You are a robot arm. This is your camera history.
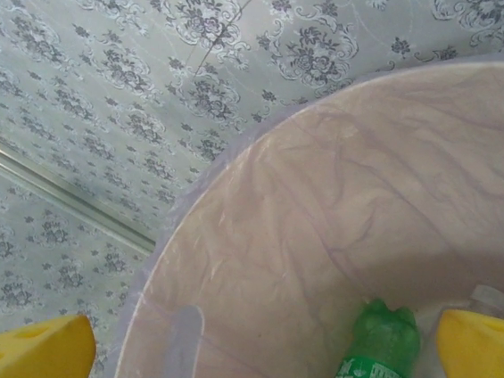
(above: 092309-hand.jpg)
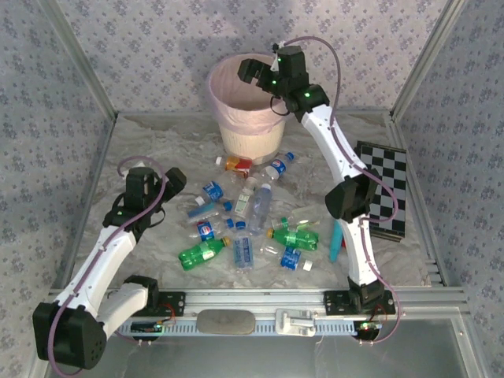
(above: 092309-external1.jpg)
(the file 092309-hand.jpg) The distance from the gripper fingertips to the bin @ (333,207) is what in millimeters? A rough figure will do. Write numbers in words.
one hundred eighty-eight millimetres
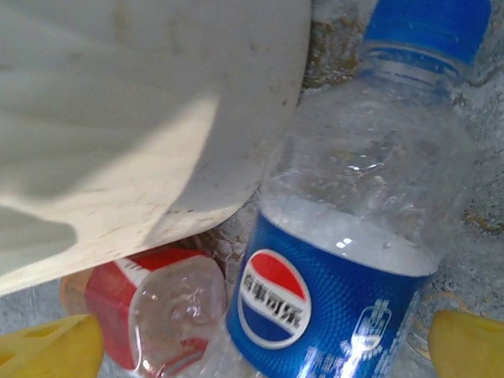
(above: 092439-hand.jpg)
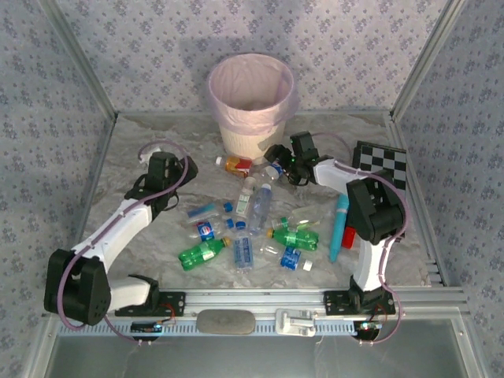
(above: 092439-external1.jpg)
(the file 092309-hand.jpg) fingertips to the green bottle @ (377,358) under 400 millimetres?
yep
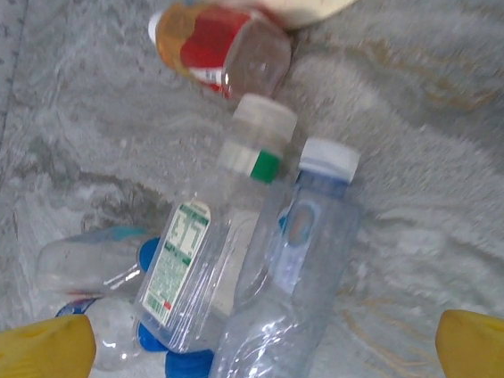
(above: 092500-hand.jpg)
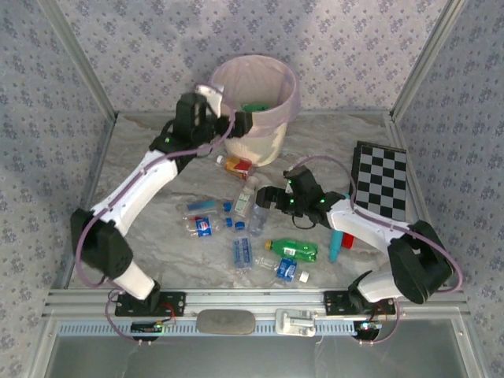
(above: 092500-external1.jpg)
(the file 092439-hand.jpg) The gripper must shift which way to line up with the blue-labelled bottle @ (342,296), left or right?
right
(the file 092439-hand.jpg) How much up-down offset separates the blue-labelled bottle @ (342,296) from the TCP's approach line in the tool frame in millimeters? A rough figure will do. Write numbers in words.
up thirteen millimetres
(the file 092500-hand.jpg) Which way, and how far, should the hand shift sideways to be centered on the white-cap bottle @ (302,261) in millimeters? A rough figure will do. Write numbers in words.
right twenty millimetres
